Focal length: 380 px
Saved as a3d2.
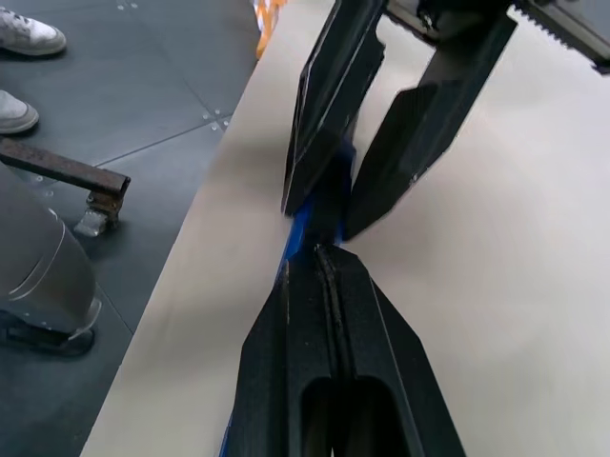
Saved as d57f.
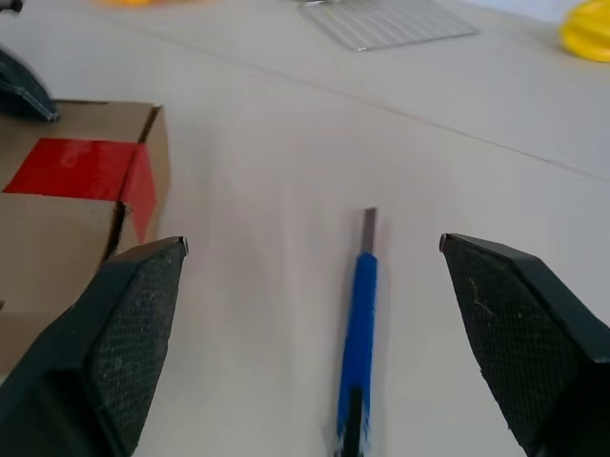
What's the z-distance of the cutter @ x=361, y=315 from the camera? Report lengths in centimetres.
21.1
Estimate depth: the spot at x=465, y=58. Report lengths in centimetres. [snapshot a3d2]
9.4
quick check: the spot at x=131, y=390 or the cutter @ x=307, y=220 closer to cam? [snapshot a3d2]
spot at x=131, y=390
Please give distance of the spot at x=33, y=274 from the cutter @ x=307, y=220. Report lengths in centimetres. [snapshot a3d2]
28.8
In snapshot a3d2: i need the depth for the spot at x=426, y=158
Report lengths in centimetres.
9.4
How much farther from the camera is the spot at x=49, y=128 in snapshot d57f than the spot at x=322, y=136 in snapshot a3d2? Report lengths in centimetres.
13.2
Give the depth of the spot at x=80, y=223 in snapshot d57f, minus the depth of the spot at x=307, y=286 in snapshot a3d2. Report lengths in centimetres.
10.8
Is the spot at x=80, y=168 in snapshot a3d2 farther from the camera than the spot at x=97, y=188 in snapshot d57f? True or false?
True.
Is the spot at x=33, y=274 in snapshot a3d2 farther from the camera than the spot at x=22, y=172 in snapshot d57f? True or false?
True.
